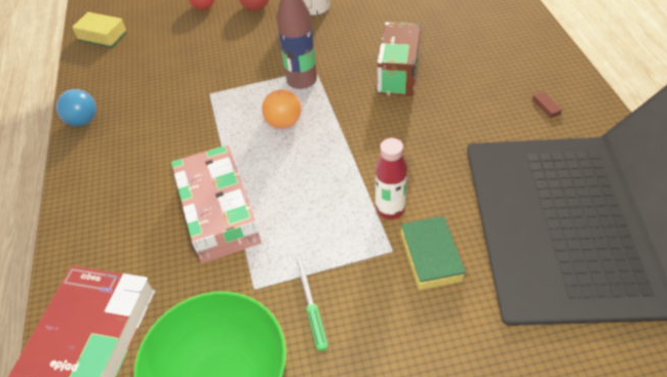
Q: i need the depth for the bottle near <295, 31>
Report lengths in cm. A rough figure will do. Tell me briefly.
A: About 101 centimetres from the camera.
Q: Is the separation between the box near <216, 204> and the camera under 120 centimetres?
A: Yes
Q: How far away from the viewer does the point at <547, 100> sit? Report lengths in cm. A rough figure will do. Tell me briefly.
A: Maybe 103 centimetres.
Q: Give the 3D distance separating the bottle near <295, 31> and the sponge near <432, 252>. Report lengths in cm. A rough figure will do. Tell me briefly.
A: My estimate is 45 centimetres.
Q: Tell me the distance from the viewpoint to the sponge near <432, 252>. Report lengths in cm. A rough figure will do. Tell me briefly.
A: Its depth is about 82 centimetres.
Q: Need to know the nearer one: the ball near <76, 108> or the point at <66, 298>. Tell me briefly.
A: The point at <66, 298> is the nearer one.
